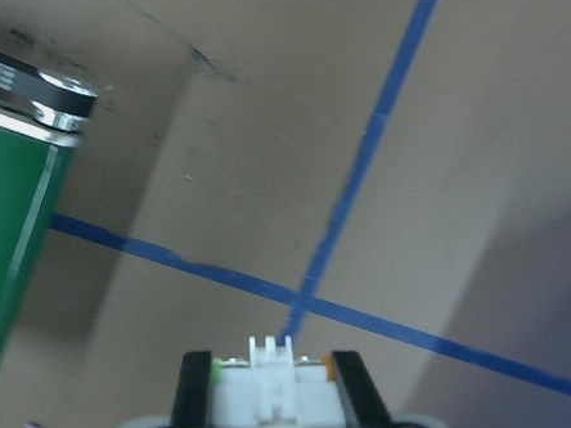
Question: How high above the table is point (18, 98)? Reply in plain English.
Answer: Relative to the table, the height of point (18, 98) is 5.9 centimetres.

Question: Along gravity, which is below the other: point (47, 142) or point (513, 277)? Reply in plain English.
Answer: The one that's lower is point (513, 277).

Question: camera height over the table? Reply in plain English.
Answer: The lens's height over the table is 33.0 centimetres.

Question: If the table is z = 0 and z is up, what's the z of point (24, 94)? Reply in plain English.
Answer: Measured up from the table, point (24, 94) is at 6.7 centimetres.

